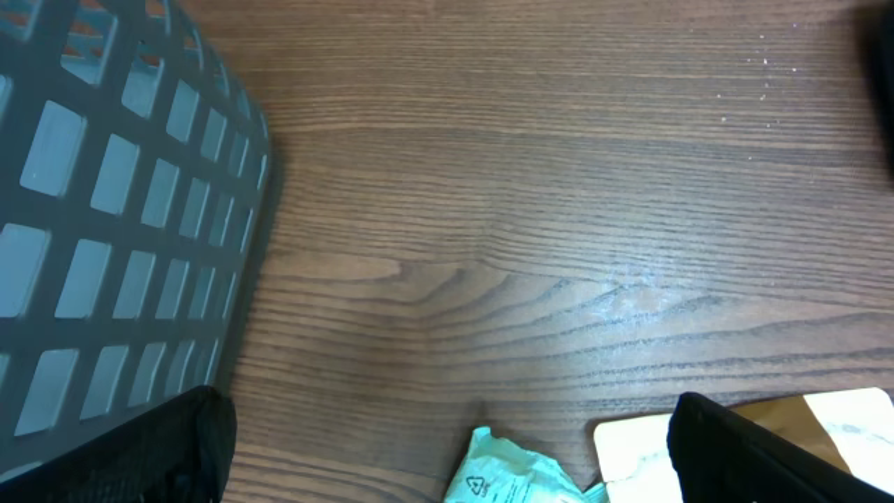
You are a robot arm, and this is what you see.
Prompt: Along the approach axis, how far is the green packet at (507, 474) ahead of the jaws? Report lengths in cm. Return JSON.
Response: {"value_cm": 8.8}

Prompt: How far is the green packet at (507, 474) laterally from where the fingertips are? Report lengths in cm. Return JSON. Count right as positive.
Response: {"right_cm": 3.1}

